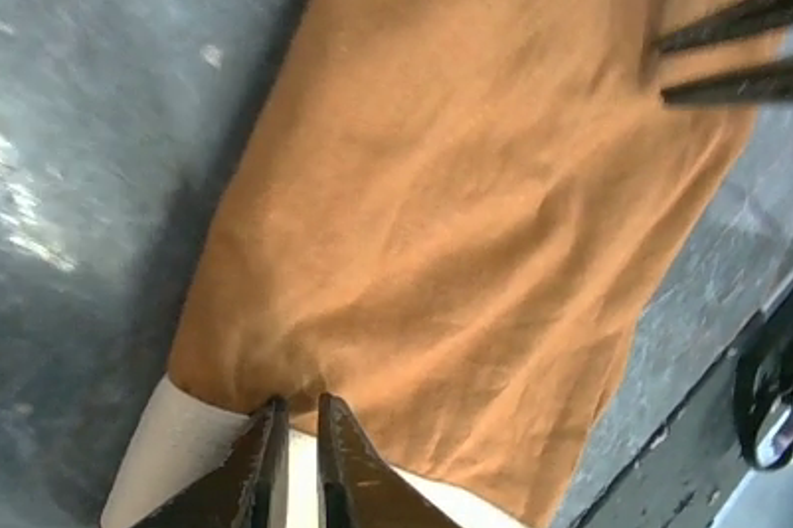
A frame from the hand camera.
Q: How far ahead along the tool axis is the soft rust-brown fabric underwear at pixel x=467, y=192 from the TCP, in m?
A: approx. 0.049 m
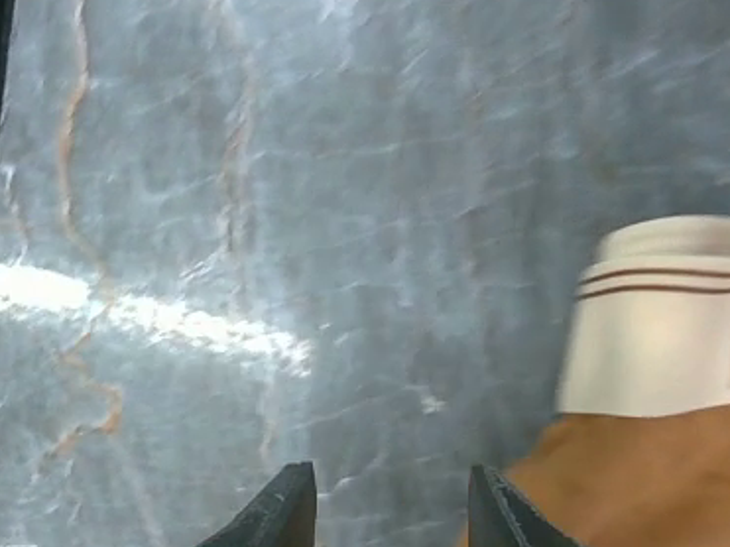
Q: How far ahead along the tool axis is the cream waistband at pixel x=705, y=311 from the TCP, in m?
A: approx. 0.045 m
